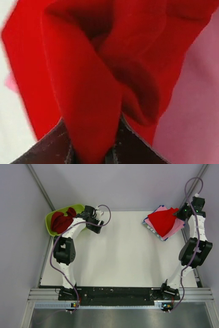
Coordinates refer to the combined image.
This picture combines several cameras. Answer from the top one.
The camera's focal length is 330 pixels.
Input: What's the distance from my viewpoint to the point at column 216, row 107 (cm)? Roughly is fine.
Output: Approximately 24 cm.
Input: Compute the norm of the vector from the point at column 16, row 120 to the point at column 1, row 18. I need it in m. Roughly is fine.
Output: I get 0.14 m.
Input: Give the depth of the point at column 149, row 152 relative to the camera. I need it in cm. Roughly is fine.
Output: Roughly 9 cm.
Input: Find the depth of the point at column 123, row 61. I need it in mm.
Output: The camera is 132 mm from the point at column 123, row 61.
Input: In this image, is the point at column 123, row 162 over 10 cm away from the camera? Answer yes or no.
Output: No
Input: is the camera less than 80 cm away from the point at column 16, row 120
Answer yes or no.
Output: Yes
